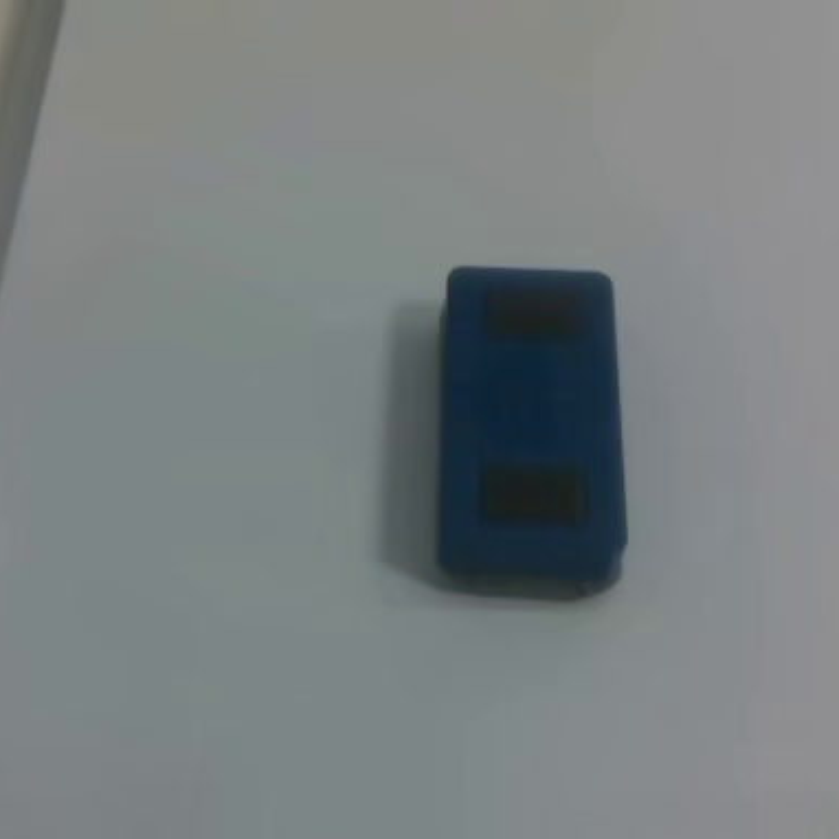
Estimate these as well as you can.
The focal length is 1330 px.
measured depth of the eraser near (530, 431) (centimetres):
41.9
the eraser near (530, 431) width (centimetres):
5.7
